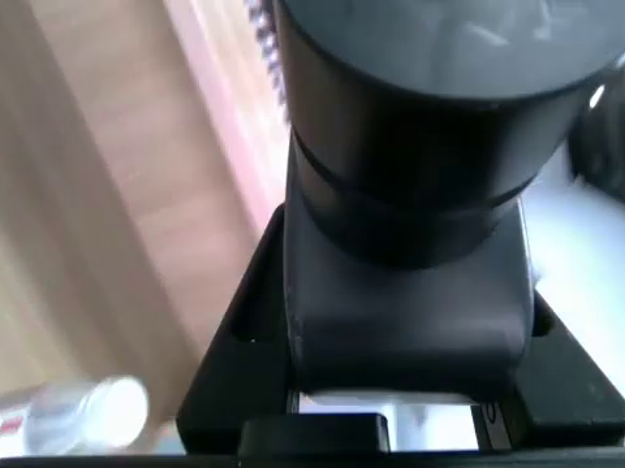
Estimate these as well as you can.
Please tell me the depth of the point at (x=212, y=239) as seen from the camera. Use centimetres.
56.7 centimetres

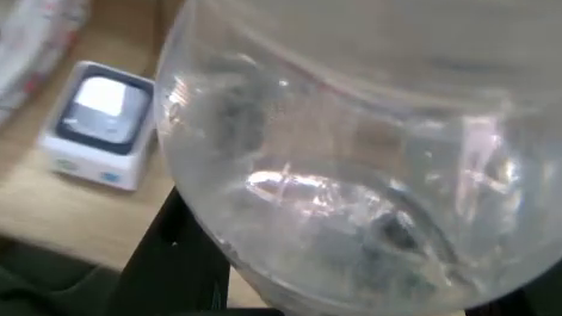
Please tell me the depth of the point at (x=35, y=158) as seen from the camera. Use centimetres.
45.7 centimetres

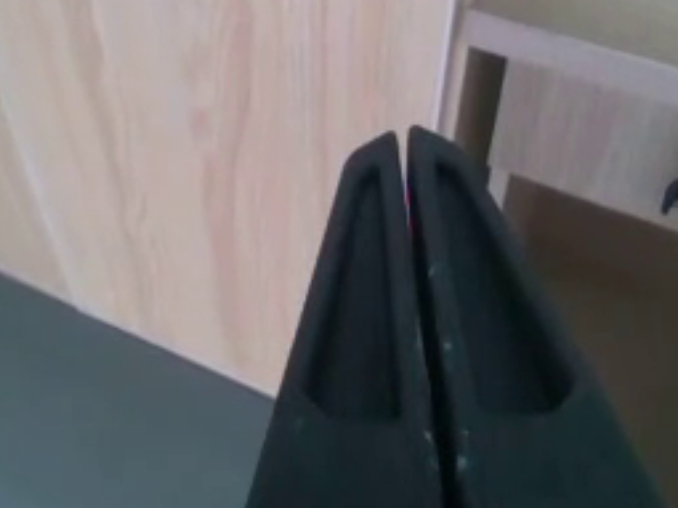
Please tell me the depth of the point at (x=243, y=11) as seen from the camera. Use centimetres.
59.0 centimetres

